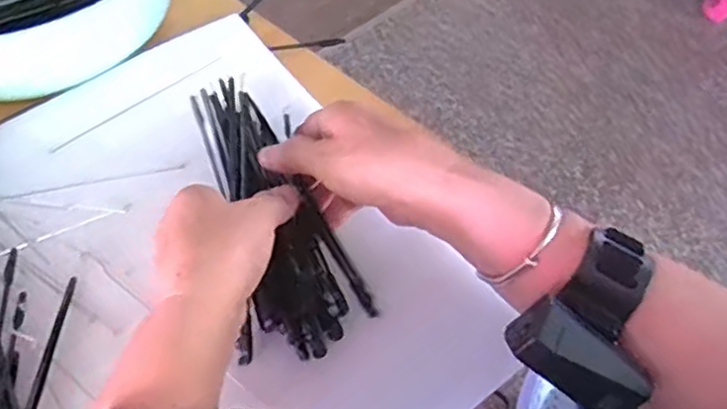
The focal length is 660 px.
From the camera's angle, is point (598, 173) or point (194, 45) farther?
point (598, 173)

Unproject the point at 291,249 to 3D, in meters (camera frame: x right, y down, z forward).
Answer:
(-0.043, 0.027, 0.400)

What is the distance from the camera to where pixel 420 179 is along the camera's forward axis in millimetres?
355

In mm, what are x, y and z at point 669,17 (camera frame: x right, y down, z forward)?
(827, -506, 1781)

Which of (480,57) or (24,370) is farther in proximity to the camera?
(480,57)

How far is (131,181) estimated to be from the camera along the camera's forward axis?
0.476 m

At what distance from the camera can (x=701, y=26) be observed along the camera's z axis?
174.0 centimetres

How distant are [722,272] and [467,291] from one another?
1.133 meters

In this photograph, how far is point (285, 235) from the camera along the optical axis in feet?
1.333

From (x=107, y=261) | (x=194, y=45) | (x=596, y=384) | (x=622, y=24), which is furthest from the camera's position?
(x=622, y=24)

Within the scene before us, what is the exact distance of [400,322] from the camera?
0.401 meters

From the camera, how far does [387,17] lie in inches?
70.31

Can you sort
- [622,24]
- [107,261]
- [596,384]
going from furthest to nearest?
[622,24]
[107,261]
[596,384]

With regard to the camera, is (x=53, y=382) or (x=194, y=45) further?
(x=194, y=45)

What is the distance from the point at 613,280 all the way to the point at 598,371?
49 millimetres

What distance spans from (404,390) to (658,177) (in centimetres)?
124.5

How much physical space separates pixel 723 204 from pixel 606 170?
0.248m

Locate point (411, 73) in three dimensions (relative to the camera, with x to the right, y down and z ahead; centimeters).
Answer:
(11.8, -32.3, 162.5)

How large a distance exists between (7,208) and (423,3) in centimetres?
152.7

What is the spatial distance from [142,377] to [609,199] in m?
1.281

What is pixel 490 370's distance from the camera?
0.388 metres

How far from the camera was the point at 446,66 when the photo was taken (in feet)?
5.328

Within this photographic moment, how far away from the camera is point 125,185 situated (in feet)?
1.555
